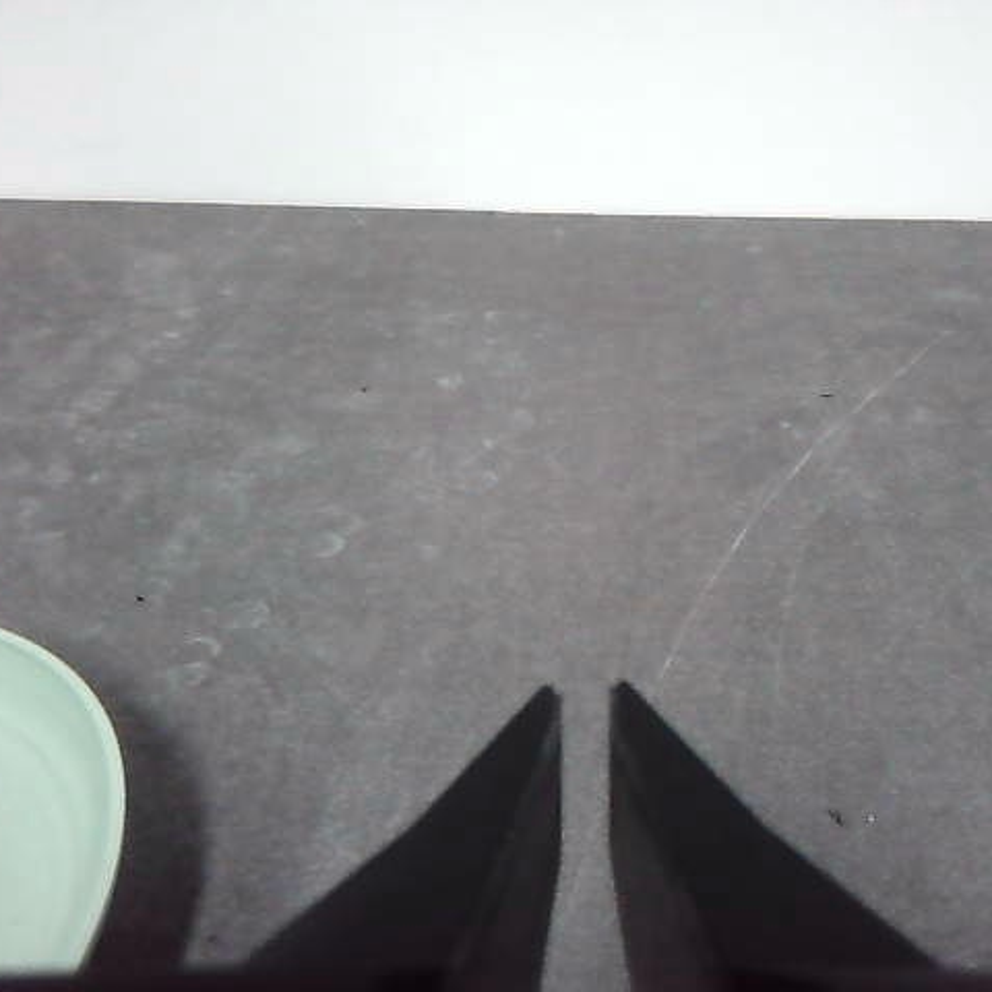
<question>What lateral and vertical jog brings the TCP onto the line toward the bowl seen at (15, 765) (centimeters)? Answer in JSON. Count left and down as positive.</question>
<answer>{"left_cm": 14.9, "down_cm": 8.4}</answer>
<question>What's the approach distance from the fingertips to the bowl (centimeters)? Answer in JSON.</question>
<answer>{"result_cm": 9.9}</answer>
